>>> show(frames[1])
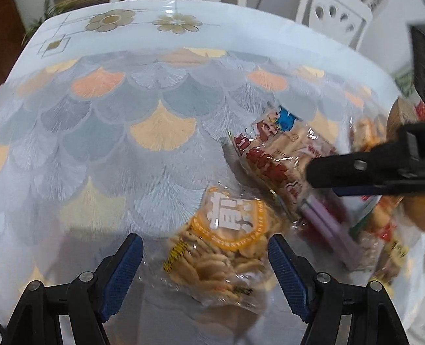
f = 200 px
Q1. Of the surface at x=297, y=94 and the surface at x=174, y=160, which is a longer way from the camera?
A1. the surface at x=297, y=94

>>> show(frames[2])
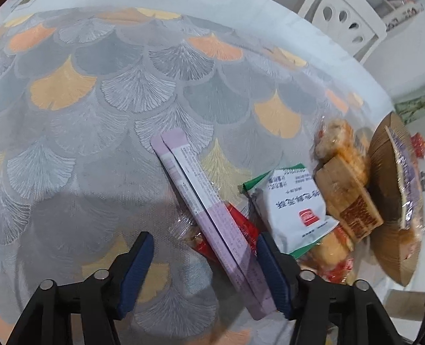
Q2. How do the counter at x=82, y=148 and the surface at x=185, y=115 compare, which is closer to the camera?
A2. the counter at x=82, y=148

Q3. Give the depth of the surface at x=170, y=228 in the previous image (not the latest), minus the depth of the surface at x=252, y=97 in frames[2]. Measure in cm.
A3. -2.9cm

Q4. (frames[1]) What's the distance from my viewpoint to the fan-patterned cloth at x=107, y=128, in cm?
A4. 15.6cm

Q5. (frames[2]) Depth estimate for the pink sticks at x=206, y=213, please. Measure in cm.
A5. 11.9cm

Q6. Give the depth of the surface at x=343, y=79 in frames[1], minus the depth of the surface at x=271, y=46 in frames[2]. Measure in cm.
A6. 8.8cm

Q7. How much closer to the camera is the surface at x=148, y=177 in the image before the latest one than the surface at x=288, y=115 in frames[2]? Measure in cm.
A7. 3.4cm

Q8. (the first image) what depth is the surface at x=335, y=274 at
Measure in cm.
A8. 16.3cm

